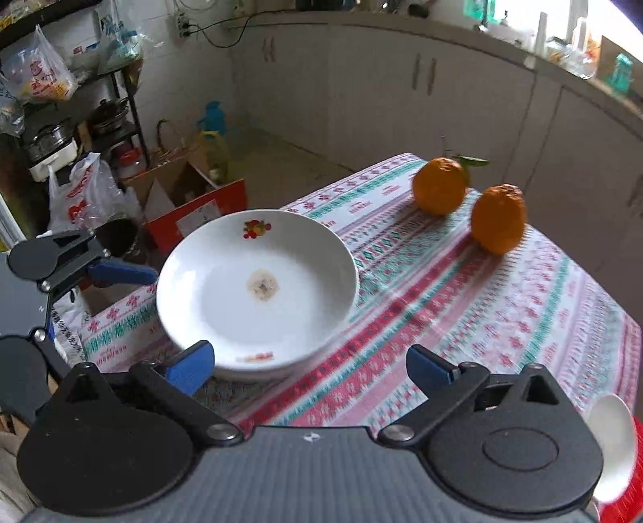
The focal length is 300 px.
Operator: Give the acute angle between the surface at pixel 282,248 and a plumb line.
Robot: Around 49°.
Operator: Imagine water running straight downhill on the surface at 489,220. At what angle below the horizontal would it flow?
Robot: Around 80°.
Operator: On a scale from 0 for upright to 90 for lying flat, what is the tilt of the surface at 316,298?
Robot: Around 65°.
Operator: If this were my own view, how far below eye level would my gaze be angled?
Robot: Around 47°.
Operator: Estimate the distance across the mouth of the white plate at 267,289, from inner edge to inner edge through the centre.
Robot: Around 17.1 centimeters.
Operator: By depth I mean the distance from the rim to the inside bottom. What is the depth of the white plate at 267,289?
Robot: Around 4.0 centimeters.
